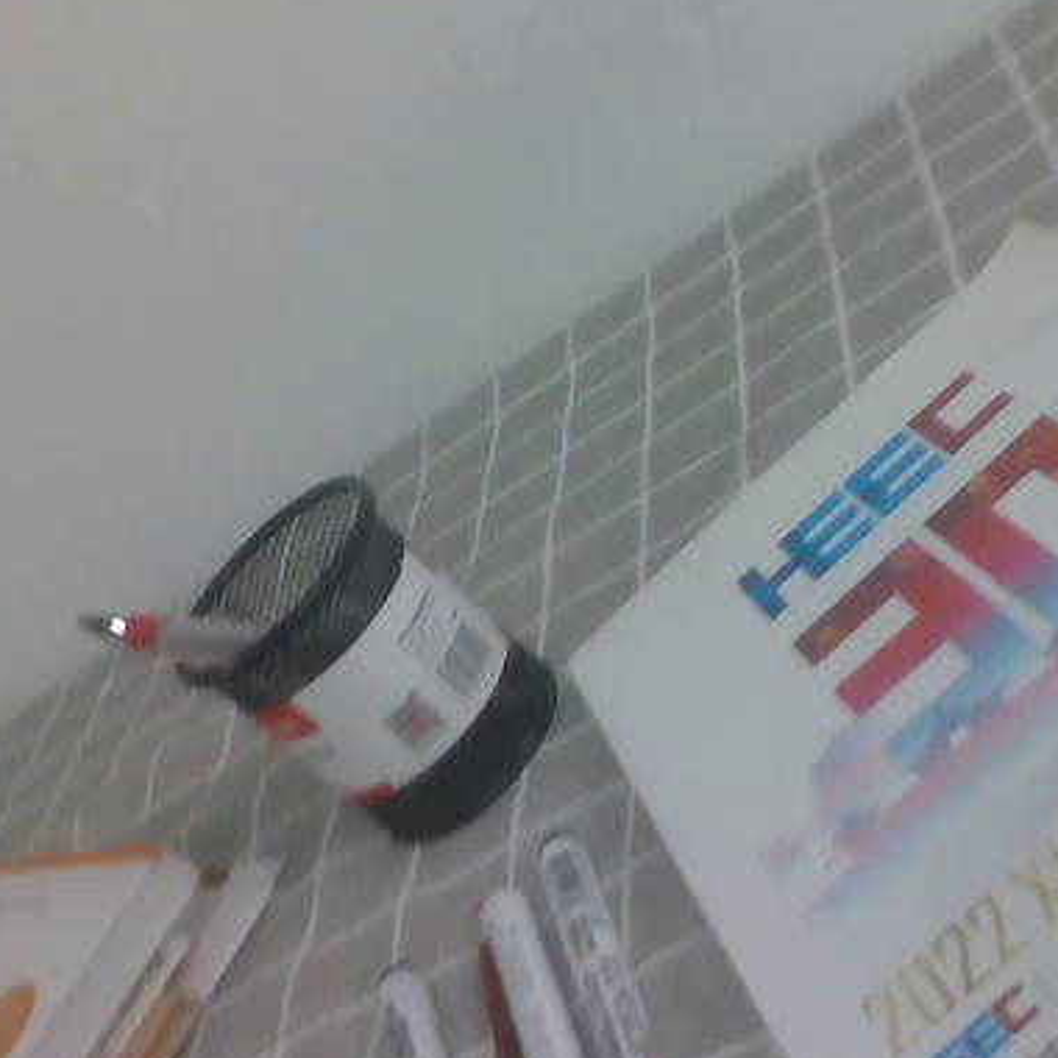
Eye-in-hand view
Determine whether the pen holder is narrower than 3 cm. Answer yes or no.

No

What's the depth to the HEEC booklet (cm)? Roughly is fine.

41

